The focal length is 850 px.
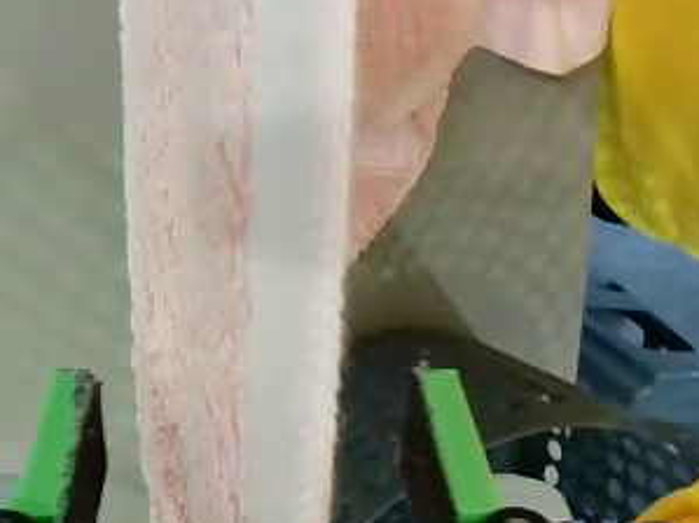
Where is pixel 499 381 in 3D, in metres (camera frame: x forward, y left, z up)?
(0.412, -0.074, -0.059)

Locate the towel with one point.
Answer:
(237, 201)

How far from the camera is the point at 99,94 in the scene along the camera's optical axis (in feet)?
1.464

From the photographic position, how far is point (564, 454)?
54.6 centimetres

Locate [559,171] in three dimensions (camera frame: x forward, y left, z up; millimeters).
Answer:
(553, -141, 58)

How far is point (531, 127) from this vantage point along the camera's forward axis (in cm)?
53.7

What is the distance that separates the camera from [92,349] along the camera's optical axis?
0.483 metres

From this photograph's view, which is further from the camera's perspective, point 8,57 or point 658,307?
point 658,307

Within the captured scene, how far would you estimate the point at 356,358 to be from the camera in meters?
0.521

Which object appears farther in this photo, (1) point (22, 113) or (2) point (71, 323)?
(2) point (71, 323)

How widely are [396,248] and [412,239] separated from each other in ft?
0.039

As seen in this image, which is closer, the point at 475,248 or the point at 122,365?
the point at 122,365

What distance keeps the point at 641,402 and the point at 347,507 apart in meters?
0.990

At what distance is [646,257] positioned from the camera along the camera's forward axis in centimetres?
173.7

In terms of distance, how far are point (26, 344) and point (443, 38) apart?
29.1cm

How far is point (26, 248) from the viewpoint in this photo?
456 millimetres

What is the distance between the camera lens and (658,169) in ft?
1.748

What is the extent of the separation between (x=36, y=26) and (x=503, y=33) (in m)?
0.280
